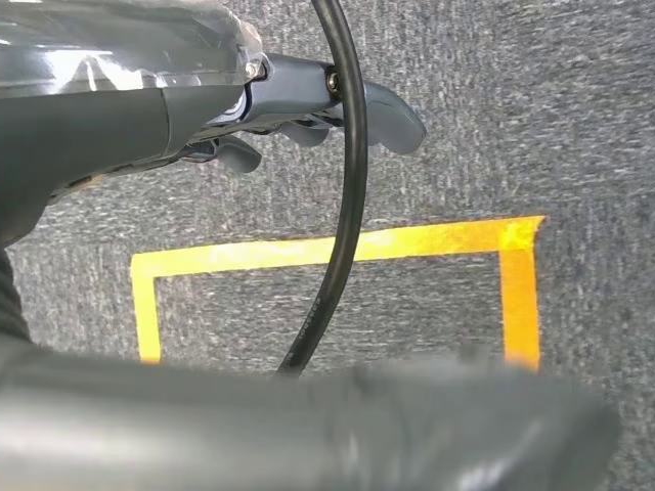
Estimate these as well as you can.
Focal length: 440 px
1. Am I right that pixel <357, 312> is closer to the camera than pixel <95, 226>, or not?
yes
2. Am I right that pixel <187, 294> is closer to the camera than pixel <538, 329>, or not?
no
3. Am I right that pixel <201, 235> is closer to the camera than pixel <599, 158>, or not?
no
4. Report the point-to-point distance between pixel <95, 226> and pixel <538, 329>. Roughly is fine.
I get 80 cm.
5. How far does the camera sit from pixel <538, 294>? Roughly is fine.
Depth: 65 cm.
